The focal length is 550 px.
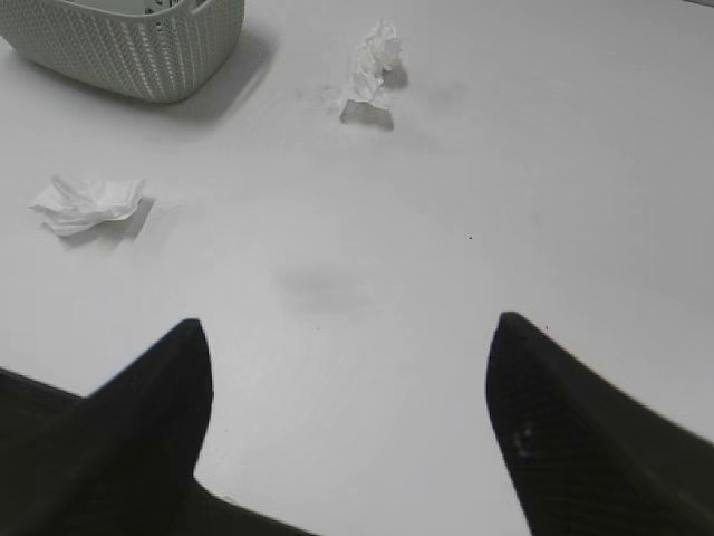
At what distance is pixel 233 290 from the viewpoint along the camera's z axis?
359 millimetres

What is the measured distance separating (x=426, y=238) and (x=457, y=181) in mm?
60

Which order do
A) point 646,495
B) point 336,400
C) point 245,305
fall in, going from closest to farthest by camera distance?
1. point 646,495
2. point 336,400
3. point 245,305

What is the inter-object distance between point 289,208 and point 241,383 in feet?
0.437

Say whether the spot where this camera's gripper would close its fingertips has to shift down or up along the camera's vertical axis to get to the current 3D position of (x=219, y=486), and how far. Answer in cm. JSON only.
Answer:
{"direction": "down", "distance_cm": 10.1}

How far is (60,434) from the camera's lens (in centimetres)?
7.6

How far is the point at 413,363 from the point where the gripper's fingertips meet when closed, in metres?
0.221

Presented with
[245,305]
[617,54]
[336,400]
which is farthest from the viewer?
[617,54]

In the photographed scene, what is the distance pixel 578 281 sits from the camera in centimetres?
37.2

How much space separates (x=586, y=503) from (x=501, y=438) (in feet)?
0.118

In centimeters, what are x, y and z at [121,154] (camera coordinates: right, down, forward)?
(-18.3, -7.1, 42.3)

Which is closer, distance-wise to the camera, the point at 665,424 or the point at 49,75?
the point at 665,424

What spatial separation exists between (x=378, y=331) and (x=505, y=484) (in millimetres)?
111

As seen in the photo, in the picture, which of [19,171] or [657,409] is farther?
[19,171]

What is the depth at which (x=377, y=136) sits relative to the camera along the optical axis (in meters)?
0.442

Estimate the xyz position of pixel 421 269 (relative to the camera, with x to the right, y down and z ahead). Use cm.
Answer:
(4.2, 1.5, 37.3)

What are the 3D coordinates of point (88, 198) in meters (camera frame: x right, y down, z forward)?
(-0.185, -0.034, 0.378)

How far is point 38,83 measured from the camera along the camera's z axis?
0.464 meters

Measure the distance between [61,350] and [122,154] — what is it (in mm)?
160

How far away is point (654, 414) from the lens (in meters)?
0.082

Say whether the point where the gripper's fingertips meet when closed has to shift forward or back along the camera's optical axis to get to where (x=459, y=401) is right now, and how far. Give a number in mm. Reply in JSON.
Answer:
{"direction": "forward", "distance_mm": 202}

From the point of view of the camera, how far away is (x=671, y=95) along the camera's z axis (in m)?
0.479

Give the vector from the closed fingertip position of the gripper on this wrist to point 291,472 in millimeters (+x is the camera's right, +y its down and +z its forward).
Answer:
(-35, 96, 176)

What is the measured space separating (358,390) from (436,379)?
0.048 metres

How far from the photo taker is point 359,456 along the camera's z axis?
0.303m

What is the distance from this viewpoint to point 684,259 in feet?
1.262

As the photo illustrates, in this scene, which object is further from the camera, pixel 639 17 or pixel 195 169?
pixel 639 17
